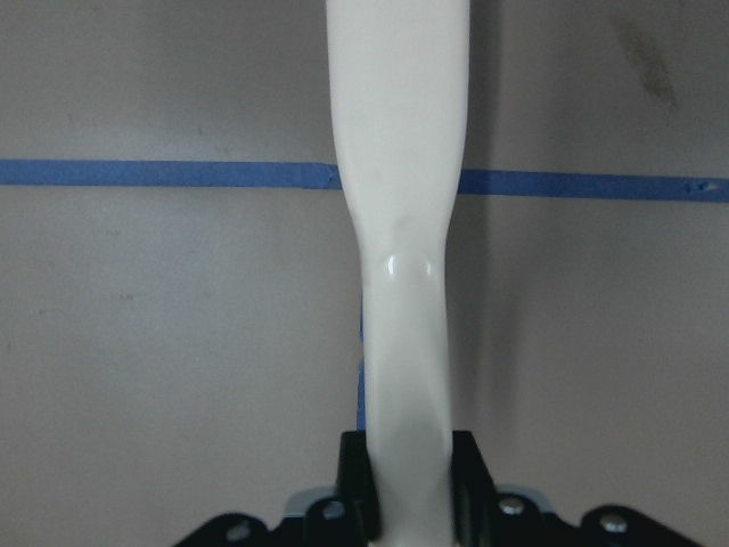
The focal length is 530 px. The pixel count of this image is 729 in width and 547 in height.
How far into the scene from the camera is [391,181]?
14.8 centimetres

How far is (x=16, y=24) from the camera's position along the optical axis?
19.3 centimetres

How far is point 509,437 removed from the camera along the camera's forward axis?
0.815ft

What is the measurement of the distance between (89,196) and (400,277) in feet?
0.457

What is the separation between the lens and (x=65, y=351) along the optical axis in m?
0.227

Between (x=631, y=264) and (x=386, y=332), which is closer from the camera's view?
(x=386, y=332)

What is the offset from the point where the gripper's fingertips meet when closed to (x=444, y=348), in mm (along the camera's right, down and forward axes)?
(10, -37, -12)

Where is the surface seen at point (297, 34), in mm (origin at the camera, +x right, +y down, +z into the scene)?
(-26, -90, 199)

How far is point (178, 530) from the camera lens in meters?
0.253

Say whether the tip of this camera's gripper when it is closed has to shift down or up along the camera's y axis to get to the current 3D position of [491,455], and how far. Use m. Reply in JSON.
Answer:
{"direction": "down", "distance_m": 0.028}

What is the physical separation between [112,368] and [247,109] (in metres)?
0.125

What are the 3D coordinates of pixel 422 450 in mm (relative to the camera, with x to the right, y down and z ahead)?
(15, 48, 142)

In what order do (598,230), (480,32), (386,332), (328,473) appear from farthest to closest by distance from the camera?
(328,473)
(598,230)
(480,32)
(386,332)

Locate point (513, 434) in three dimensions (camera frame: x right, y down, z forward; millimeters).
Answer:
(68, 75, 248)

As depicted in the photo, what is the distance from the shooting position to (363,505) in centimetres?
12.7

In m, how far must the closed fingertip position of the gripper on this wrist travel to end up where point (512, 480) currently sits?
0.118

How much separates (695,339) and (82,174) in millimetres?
272

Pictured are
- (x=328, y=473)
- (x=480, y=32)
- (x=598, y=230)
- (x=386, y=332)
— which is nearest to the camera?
(x=386, y=332)

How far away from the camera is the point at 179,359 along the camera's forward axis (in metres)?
0.230

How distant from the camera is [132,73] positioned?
0.200m

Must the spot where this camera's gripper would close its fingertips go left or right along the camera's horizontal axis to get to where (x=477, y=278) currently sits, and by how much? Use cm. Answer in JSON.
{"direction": "right", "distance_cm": 3.6}

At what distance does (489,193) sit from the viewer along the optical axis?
0.218m

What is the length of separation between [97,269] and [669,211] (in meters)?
0.241

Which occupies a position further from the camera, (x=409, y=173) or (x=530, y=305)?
(x=530, y=305)

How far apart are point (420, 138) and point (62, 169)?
0.482 feet

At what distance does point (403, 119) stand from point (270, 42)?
8.3 cm

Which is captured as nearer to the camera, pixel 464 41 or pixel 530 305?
pixel 464 41
